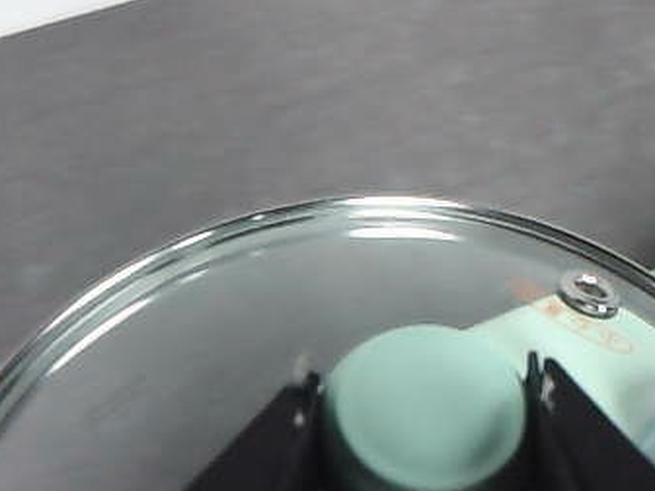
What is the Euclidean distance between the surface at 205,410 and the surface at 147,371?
0.6in

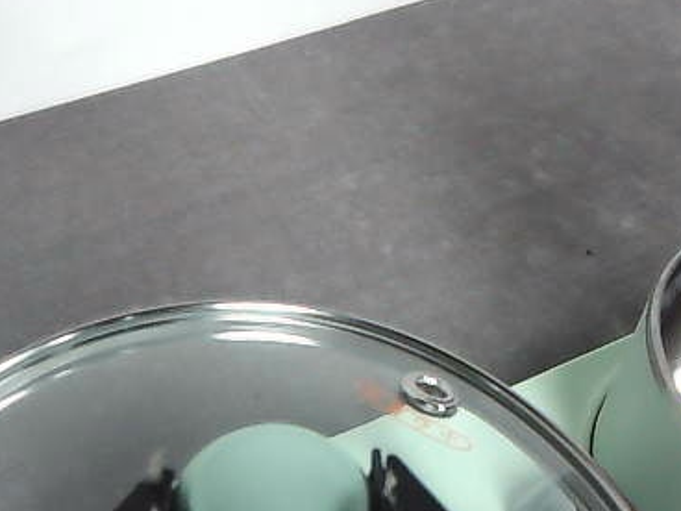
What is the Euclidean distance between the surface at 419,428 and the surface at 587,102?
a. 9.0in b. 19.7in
b

